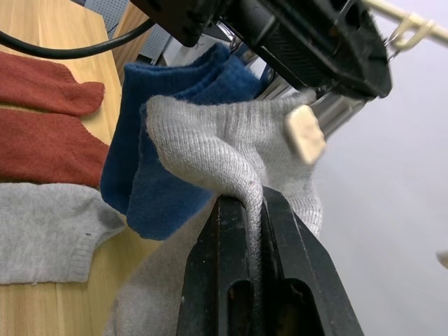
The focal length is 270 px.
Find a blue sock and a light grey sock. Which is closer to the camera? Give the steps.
Blue sock: at (164, 202), depth ≈ 19.6 cm
Light grey sock: at (53, 224), depth ≈ 23.4 cm
Compare the depths: 19.6 < 23.4
Closer to the camera: blue sock
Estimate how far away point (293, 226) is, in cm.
7.0
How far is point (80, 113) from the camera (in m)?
0.321
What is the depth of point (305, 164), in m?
0.112
